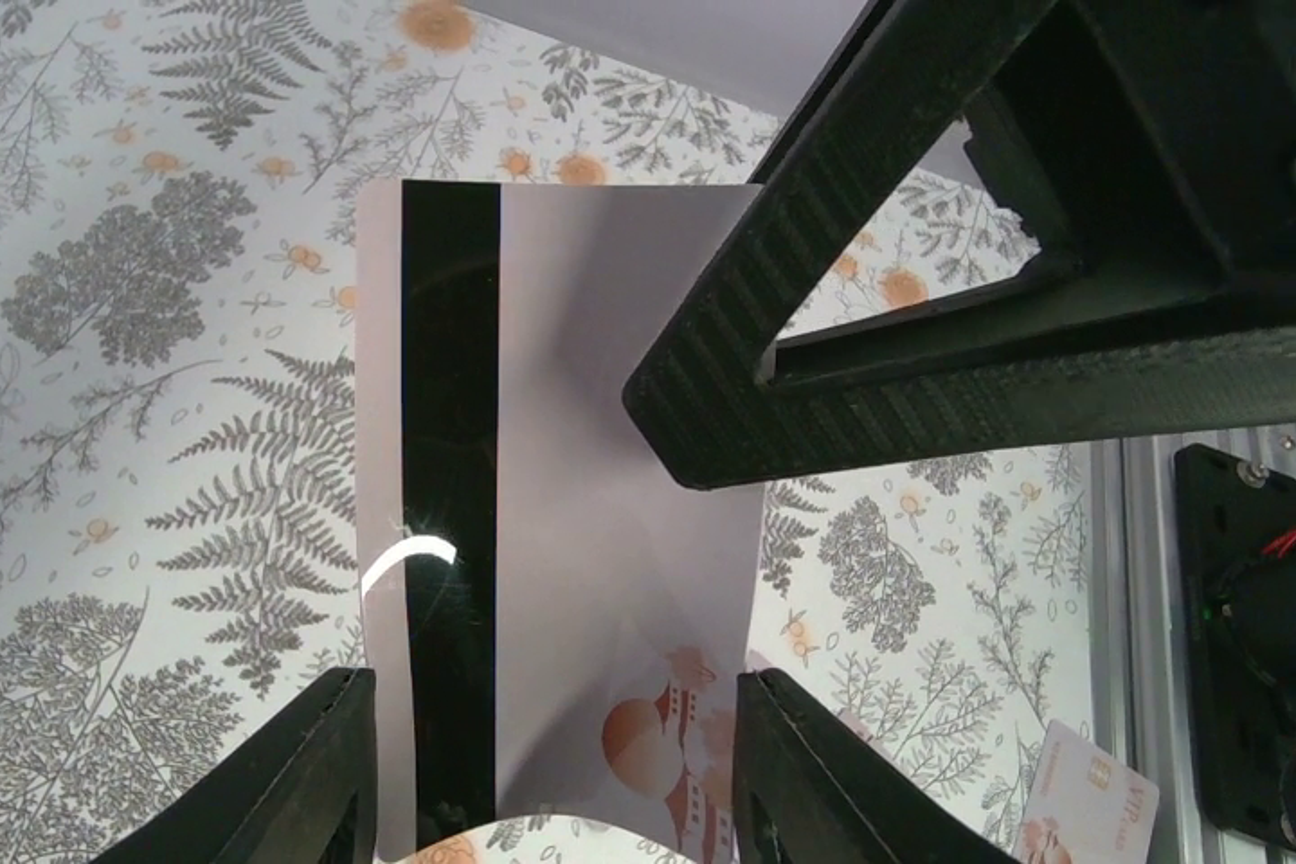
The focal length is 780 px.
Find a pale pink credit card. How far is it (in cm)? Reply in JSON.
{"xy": [1088, 814], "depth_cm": 33.8}
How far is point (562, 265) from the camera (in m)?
0.10
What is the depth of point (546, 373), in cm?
10.1
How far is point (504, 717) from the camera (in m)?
0.10
